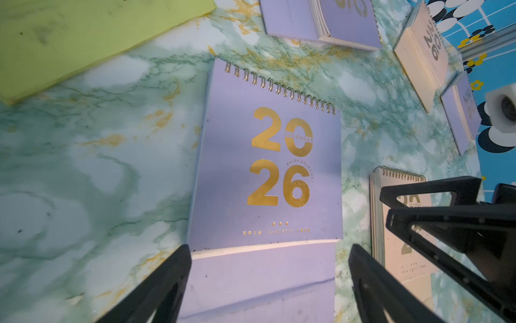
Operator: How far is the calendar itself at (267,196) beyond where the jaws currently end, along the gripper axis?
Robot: 6.5 centimetres
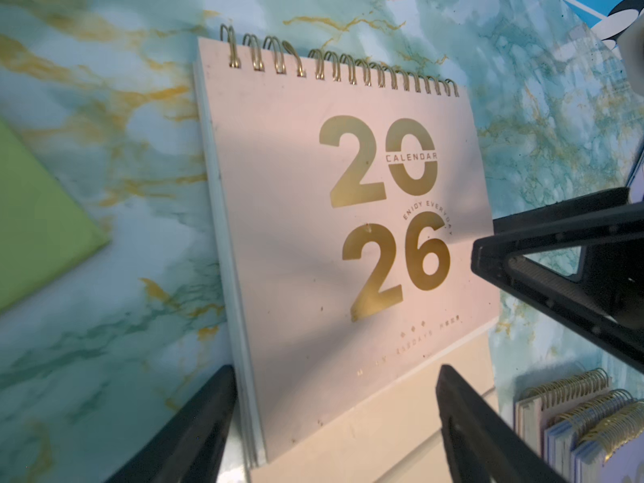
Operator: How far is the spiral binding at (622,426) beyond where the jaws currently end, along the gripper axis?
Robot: 4.9 centimetres
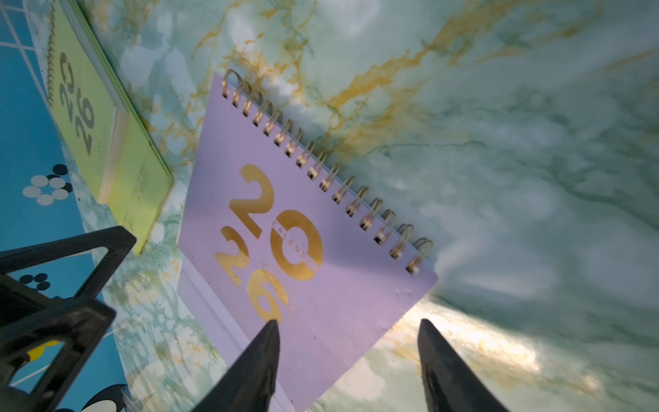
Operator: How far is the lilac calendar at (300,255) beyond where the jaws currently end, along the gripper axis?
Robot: 3.2 centimetres
